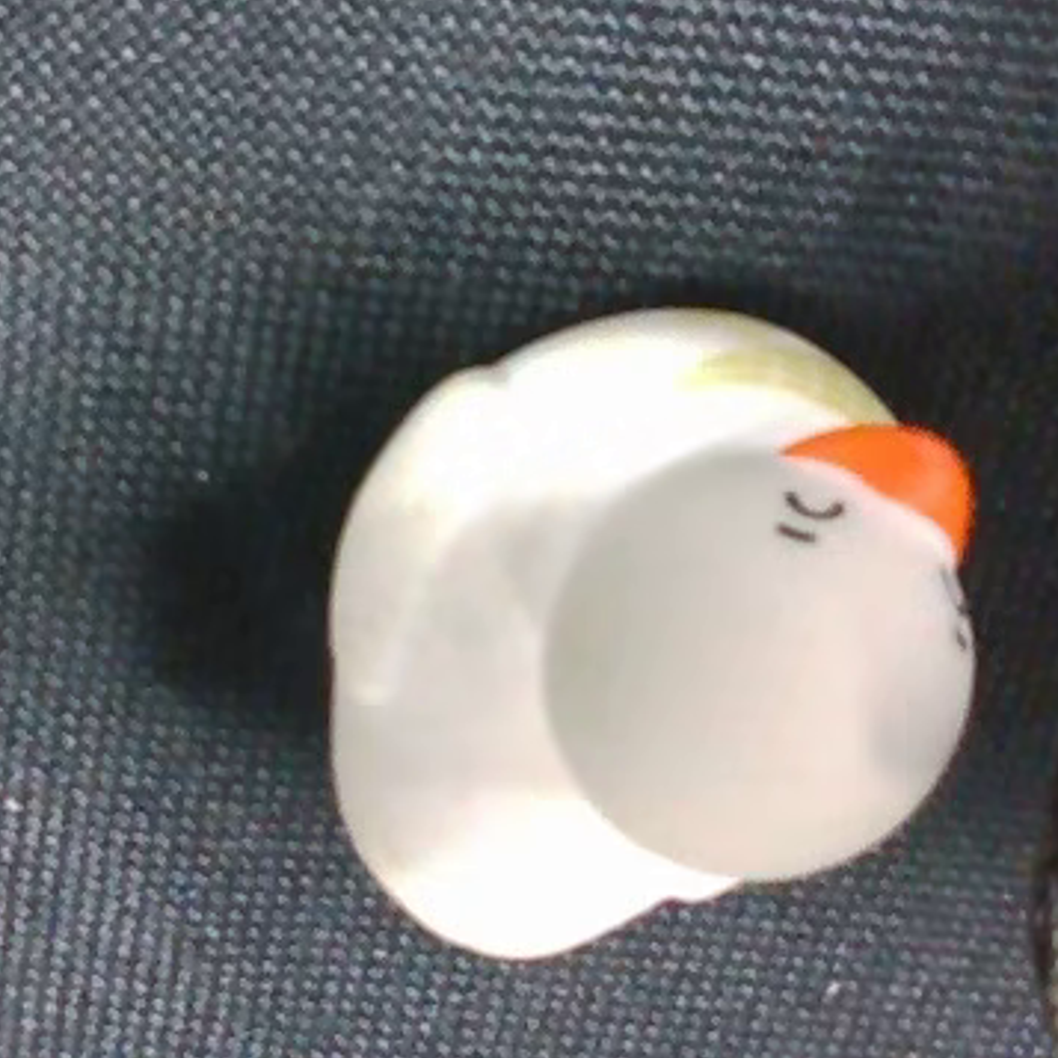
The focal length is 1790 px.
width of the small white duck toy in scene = 0.045m.
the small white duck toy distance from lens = 0.112m.
